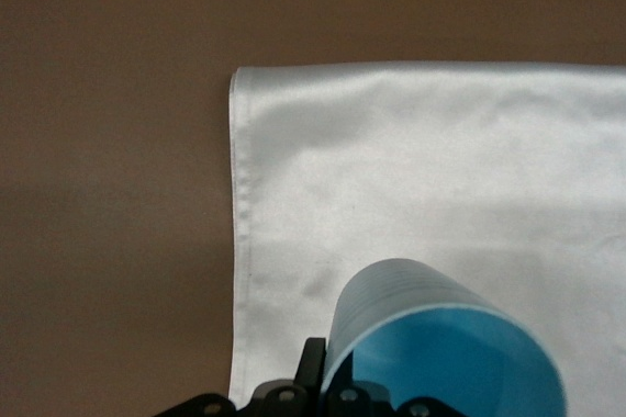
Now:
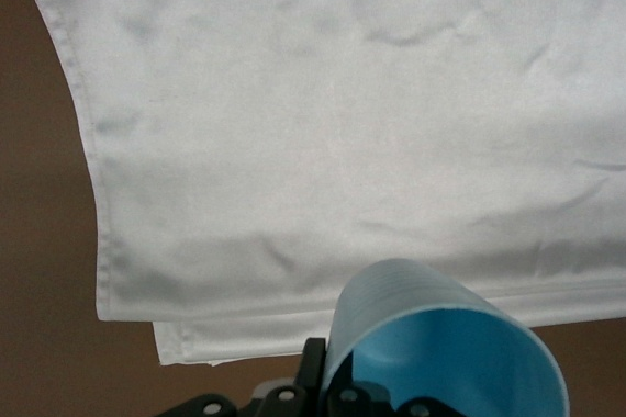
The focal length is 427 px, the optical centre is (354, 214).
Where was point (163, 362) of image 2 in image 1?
out of view
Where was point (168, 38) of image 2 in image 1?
[345, 207]
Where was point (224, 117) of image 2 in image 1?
hidden
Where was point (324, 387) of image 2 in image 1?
on the gripper
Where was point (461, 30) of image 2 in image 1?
[619, 239]
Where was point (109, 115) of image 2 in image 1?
[269, 269]
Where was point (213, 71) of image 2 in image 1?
[383, 243]
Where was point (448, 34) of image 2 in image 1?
[607, 241]
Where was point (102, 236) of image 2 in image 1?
[233, 389]
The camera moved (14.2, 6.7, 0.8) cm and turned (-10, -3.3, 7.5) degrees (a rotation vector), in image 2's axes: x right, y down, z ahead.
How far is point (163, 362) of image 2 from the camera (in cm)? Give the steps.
Match in image 1: out of view, so can't triangulate
Depth ≈ 35.9 cm
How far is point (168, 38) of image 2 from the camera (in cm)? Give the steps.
Match in image 1: (345, 207)
Lens distortion: small
With the camera's turn undone = (345, 207) rotated by (10, 3.3, -7.5) degrees = (364, 131)
Parallax in x = 364 − 168 = 196 px
Pixels from centre = 364 − 354 = 10 px
Depth = (focal length × move right − pixels from centre × move ahead) ÷ parallax = (427 × 14.2 − 10 × 0.8) ÷ 196 = (6063.4 − 8) ÷ 196 = 6055.4 ÷ 196 = 30.9 cm
